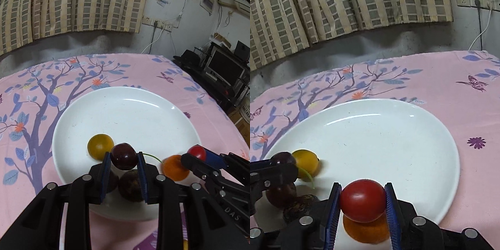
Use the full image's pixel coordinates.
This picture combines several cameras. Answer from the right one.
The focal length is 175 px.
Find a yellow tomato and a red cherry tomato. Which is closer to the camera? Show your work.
Yellow tomato: at (307, 162), depth ≈ 21.0 cm
Red cherry tomato: at (363, 200), depth ≈ 10.0 cm
Comparison: 10.0 < 21.0
Answer: red cherry tomato
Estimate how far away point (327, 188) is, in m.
0.204
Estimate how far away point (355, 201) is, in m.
0.101
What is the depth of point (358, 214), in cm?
10.1
